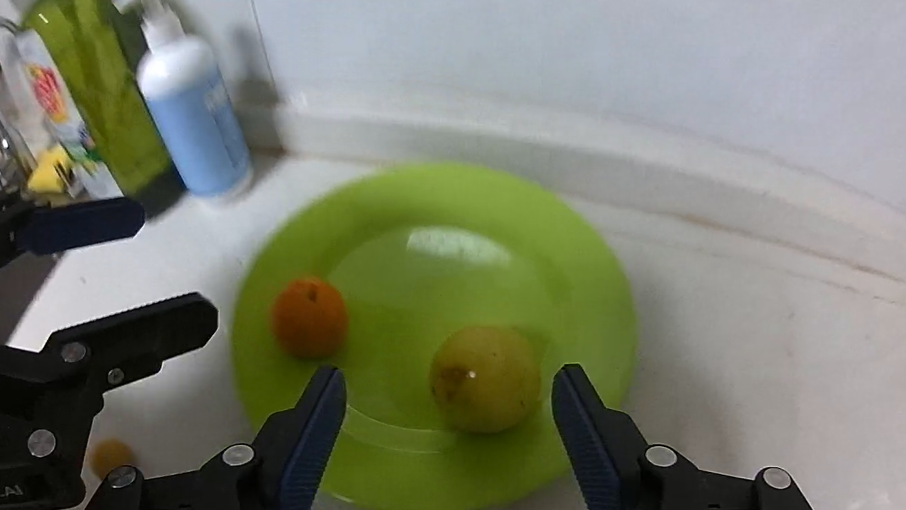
The green plate at (x=429, y=250) remains still. In the picture, must the yellow-green round fruit at (x=486, y=385) travel down or up to get to it?
Answer:
up
Is the green plate at (x=429, y=250) positioned nearer to the camera than the yellow-green round fruit at (x=486, y=385), or farther away from it? Answer with closer or farther.
Answer:
farther
Is the 3 cm finger gap too small to fit the yellow-green round fruit at (x=486, y=385)?
Answer:
Yes.
